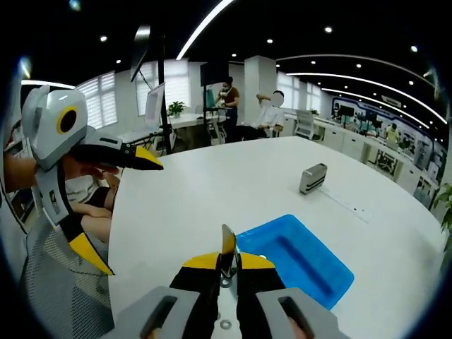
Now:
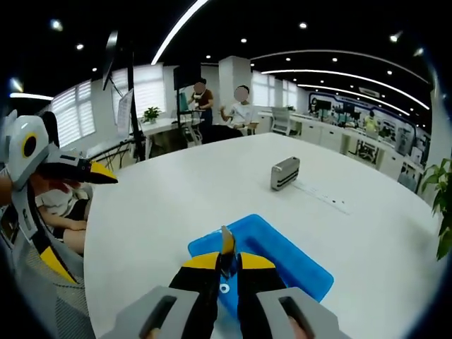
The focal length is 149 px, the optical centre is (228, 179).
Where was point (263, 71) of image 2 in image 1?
[288, 73]
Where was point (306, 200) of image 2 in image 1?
[331, 206]
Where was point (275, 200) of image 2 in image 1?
[303, 203]
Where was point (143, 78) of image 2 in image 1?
[168, 72]
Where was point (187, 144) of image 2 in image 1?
[211, 140]
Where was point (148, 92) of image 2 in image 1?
[173, 86]
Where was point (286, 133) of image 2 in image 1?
[309, 137]
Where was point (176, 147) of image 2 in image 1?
[199, 143]
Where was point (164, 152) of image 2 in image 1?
[188, 147]
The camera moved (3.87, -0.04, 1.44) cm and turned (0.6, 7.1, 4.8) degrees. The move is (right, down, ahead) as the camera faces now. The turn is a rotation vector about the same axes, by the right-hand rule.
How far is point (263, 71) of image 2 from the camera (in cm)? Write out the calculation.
Match in image 1: (288, 73)
Lens distortion: too large to triangulate
Estimated depth ≈ 418.8 cm
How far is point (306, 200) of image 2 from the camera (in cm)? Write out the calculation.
Match in image 1: (331, 206)
Lens distortion: too large to triangulate
Estimated depth ≈ 34.1 cm
